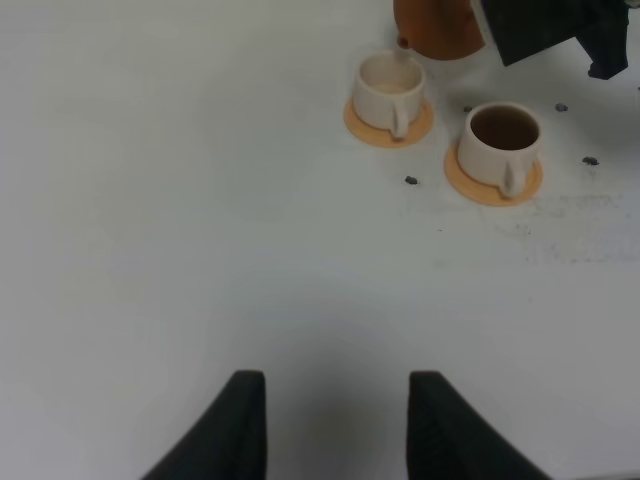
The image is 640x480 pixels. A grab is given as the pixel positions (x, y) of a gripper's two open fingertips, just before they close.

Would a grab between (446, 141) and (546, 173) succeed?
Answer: Yes

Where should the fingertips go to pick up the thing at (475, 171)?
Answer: [[446, 141], [548, 166]]

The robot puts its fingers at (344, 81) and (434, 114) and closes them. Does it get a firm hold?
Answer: Yes

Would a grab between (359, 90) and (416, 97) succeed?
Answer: No

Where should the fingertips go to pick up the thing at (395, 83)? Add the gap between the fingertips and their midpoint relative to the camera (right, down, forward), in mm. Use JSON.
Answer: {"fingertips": [[340, 90], [435, 97]], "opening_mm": 81, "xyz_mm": [59, -122, 521]}

